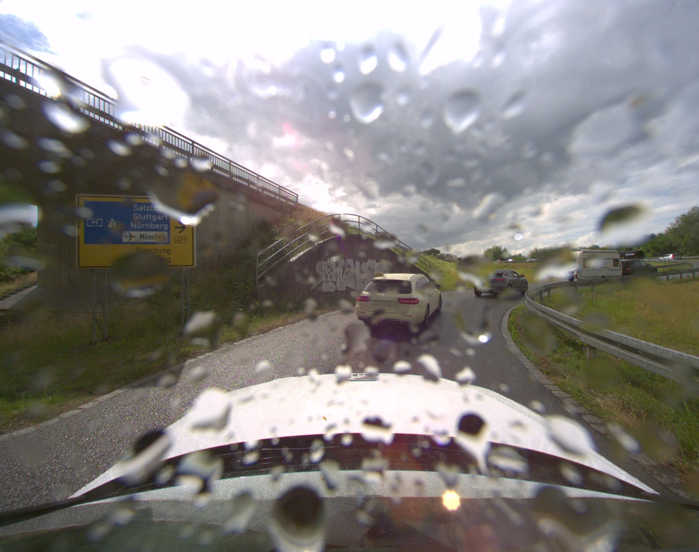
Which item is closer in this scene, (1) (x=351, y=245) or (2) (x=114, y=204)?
(2) (x=114, y=204)

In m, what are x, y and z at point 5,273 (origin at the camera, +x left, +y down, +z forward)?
(51.46, -0.10, 38.54)

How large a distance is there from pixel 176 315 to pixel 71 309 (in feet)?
25.3

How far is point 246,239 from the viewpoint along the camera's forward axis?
1516 centimetres

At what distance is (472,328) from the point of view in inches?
278

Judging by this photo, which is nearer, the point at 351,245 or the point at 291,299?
the point at 291,299

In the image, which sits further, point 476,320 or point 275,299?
point 275,299

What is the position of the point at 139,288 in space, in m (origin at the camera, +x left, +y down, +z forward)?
(9.87, 0.64, 11.98)

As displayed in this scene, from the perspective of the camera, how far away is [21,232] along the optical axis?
52.2 metres

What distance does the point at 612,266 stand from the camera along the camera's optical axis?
2118cm

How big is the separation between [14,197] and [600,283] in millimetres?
32441

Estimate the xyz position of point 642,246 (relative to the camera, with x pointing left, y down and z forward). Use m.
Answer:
(-75.95, -7.34, 68.98)

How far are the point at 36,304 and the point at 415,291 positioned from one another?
18587mm

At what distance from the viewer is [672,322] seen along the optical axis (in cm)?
731

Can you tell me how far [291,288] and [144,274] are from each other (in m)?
7.14

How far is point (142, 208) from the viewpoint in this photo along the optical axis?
21.6ft

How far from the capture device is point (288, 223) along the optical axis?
14.8 meters

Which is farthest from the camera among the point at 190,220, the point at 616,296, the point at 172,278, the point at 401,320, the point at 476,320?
the point at 616,296

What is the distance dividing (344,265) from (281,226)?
14.0 ft

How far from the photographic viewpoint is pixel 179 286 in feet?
37.1

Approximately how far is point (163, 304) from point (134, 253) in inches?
116

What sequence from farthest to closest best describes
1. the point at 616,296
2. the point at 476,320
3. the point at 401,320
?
the point at 616,296 > the point at 476,320 > the point at 401,320

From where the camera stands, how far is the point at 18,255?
40.9m
